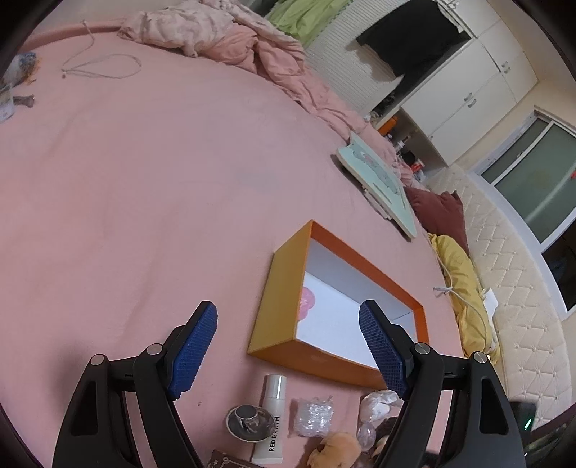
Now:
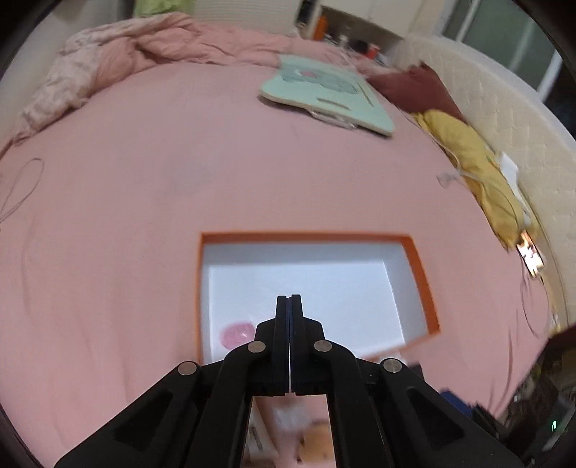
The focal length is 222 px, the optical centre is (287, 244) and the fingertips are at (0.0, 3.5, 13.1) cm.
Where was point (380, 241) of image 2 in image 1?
[401, 299]
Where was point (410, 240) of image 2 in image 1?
[422, 309]
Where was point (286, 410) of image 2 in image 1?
[321, 406]
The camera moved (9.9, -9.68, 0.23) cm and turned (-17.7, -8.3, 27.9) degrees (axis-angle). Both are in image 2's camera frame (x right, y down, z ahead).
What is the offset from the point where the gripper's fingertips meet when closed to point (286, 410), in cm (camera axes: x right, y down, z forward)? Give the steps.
Match in image 1: (321, 406)
Lens distortion: too large to triangulate
Depth ≈ 16.4 cm
Right of the camera ≈ -0.1 cm
Down from the camera ≈ 15.4 cm
From the fingertips = (right, down, depth) - fingertips = (-0.1, 15.4, 16.4) - (0.0, 3.5, 13.1) = (-0.1, 11.9, 3.3) cm
If I closed now, would that point be between the fingertips? no
